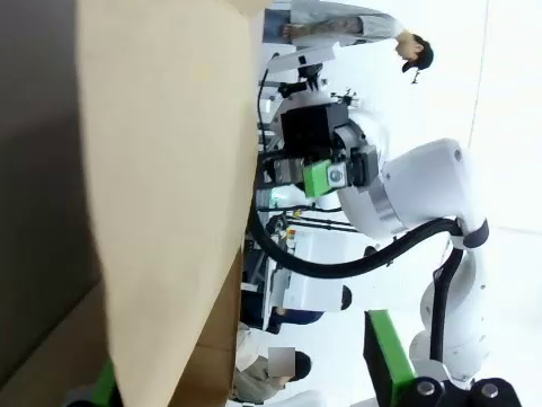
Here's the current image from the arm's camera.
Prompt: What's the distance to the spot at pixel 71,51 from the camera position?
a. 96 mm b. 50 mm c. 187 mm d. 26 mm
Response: c

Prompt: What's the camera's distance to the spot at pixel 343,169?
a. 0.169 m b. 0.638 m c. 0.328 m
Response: c

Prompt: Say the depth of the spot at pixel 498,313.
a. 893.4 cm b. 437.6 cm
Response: b

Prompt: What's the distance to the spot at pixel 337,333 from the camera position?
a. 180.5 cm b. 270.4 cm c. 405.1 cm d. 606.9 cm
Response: c

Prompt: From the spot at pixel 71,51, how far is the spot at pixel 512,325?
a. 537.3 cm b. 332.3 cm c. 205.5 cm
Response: a

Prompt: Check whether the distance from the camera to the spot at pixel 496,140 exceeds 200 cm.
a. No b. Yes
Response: b

